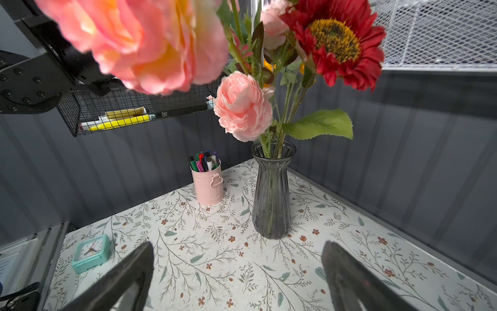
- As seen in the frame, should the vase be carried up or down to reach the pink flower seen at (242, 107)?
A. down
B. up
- B
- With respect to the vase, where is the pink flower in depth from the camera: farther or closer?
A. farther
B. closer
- B
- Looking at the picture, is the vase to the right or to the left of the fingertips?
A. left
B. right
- B
